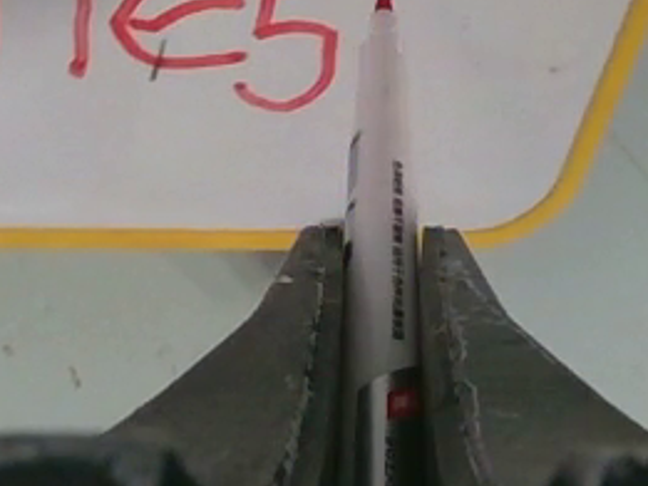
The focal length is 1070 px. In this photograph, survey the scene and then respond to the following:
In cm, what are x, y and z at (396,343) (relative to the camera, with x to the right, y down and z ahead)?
(0.7, 1.0, 10.8)

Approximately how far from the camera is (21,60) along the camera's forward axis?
0.700 feet

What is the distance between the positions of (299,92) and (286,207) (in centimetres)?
3.5

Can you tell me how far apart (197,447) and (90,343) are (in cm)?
20.7

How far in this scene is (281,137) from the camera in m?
0.238

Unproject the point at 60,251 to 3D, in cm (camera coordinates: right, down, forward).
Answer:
(-6.6, 0.2, 27.6)

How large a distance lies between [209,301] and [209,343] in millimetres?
11

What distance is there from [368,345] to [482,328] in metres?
0.012

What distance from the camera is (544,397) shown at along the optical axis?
3.47 inches

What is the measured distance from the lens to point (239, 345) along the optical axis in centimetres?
10.2

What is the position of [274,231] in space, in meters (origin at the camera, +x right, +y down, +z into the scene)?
(-0.012, -0.003, 0.261)

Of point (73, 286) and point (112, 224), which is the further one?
point (73, 286)

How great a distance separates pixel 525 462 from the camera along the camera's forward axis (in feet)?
0.241

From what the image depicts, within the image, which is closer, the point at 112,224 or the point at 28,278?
the point at 112,224

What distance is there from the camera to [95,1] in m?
0.205

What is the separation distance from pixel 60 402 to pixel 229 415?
7.96 inches

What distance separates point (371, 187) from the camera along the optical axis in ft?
0.481

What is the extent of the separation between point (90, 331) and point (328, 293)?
0.174 metres

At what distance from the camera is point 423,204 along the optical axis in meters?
0.260

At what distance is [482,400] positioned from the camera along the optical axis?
0.087 m
